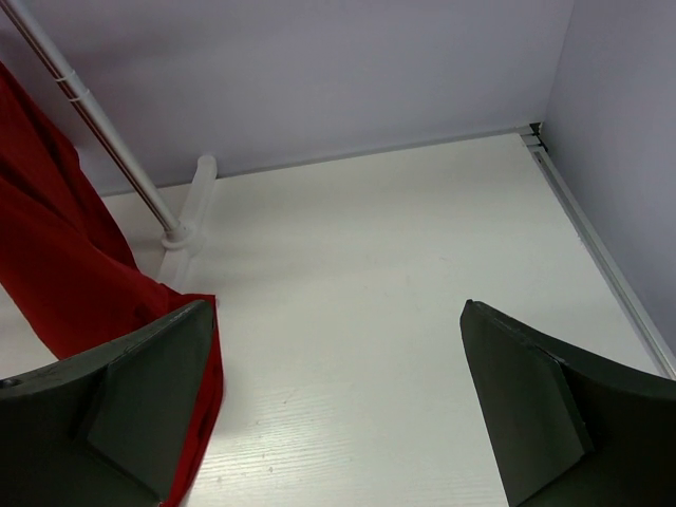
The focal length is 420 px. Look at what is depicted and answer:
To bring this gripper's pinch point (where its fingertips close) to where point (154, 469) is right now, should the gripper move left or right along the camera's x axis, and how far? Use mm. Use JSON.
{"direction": "left", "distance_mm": 45}

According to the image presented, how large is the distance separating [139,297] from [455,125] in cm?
56.8

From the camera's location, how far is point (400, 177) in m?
0.660

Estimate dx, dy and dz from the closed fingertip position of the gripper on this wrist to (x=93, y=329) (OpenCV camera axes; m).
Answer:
(-0.213, 0.047, 0.215)

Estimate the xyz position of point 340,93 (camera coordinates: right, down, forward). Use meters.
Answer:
(0.010, -0.251, 0.658)

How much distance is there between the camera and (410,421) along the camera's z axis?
422 mm

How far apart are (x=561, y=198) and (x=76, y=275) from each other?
0.607 metres

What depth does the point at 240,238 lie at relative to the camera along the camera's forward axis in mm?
628

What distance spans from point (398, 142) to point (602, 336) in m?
0.439

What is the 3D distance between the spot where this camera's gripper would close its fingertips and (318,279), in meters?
0.407

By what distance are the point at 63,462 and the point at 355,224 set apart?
0.550 metres

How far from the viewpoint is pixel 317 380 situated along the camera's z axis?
465 millimetres

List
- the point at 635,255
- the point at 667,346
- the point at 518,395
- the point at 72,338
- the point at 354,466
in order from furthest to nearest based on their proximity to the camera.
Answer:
the point at 635,255
the point at 667,346
the point at 354,466
the point at 72,338
the point at 518,395

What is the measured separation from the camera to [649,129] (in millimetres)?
455

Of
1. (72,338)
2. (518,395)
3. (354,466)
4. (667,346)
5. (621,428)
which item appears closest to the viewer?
(621,428)

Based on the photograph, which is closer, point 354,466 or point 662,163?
point 354,466

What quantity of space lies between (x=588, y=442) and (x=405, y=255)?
49.0cm

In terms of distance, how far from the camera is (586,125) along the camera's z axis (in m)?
0.574

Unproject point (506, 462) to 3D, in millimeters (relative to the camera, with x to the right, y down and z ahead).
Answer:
(46, 56, 110)

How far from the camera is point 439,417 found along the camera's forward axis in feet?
1.378

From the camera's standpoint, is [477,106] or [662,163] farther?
[477,106]

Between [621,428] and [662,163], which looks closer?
[621,428]

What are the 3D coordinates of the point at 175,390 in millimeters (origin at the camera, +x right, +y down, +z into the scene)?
(-45, 39, 117)

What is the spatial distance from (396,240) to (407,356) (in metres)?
0.174

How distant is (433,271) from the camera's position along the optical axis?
1.756ft

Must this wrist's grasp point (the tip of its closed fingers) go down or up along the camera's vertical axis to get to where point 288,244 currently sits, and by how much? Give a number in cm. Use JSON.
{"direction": "up", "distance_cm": 3.1}

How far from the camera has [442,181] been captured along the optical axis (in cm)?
64.1
